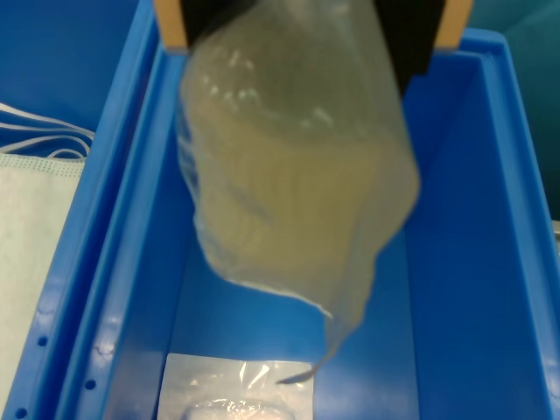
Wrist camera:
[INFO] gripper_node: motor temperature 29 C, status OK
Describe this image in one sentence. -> A gripper holds a clear plastic bag with pale, off-white contents over a blue bin that has another clear packet at the bottom, with a pale mask-like item with white loops off to the left.
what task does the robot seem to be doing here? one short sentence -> It seems to be moving a clear plastic bag into or out of a bin.
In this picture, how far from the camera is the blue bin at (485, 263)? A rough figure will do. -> 9 inches
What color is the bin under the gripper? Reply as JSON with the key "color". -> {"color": "blue"}
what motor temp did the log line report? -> 29 C
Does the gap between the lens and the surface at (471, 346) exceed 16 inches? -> no
